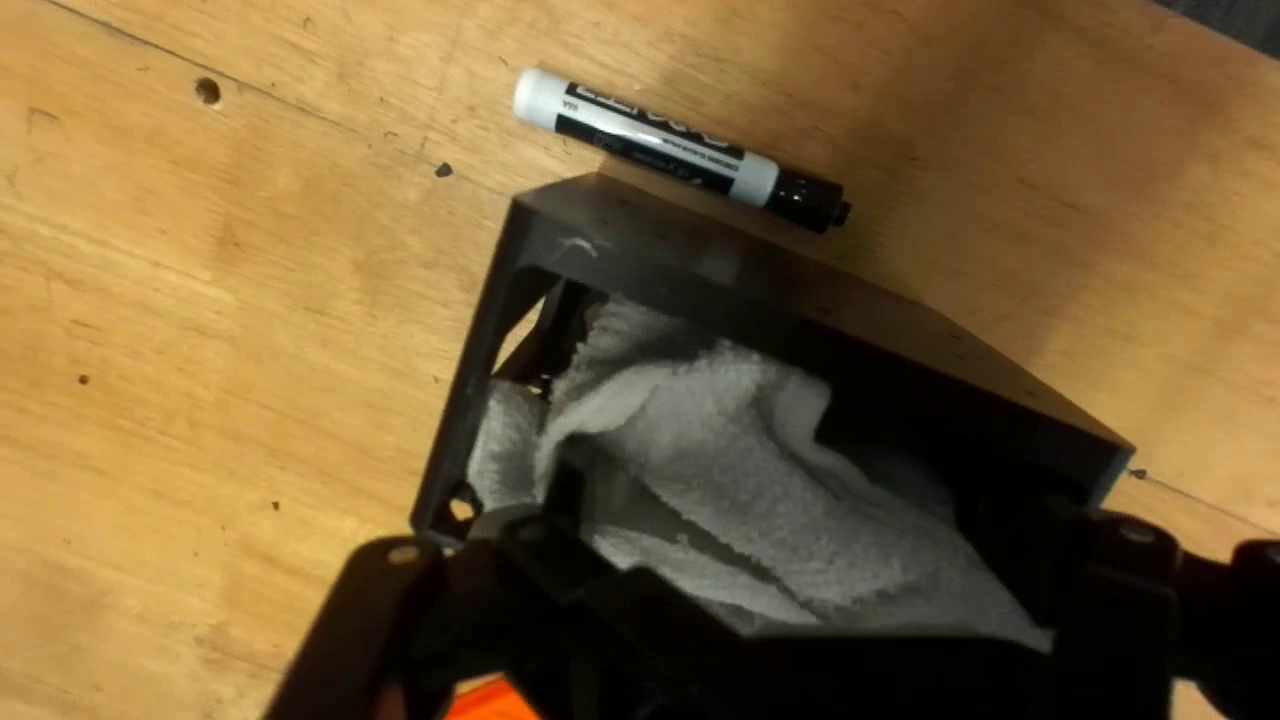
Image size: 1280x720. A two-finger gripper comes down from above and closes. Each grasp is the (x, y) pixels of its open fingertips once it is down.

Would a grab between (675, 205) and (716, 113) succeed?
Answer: Yes

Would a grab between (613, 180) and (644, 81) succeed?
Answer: Yes

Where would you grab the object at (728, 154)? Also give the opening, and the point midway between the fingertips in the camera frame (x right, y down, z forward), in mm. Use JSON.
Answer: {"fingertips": [[665, 209], [706, 99]], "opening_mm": 40, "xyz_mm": [15, -74, 259]}

